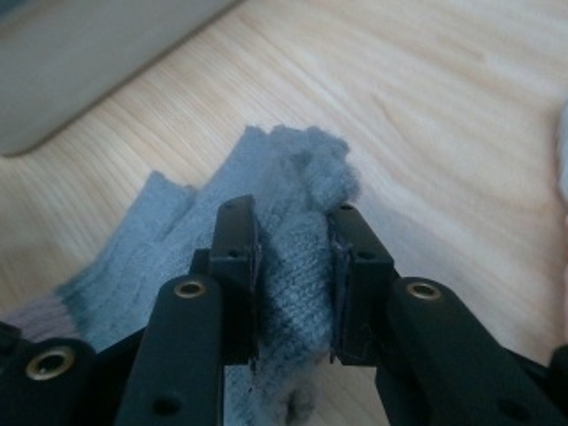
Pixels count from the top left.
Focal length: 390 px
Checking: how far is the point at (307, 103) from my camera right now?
about 21.9 cm
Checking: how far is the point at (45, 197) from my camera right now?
about 21.0 cm
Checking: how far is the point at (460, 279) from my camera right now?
about 16.6 cm
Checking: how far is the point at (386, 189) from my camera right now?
about 18.9 cm
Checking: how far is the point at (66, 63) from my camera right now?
about 20.6 cm
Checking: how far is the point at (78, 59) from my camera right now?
about 21.0 cm
